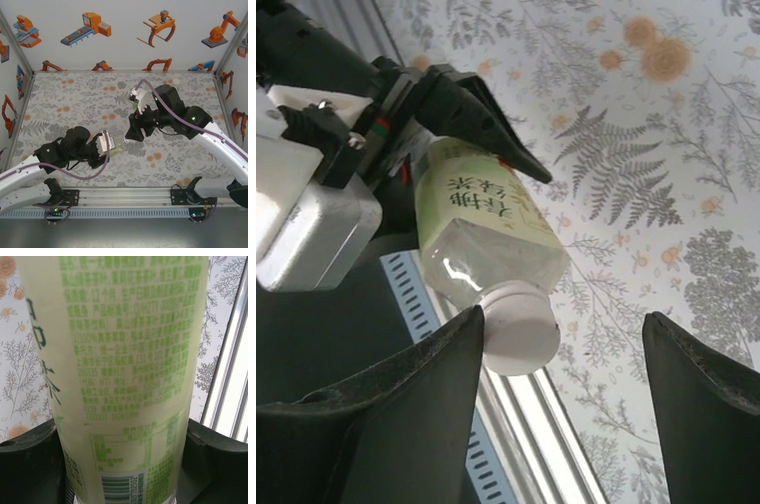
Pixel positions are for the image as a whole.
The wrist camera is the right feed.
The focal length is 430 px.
Q: Tell me the distance from the camera to the white cap at (520, 329).
A. 5 cm
B. 9 cm
C. 3 cm
D. 15 cm
A: D
Q: Where does the white cap at (520, 329) sit, left or right, with respect to the gripper?
A. left
B. right
A: A
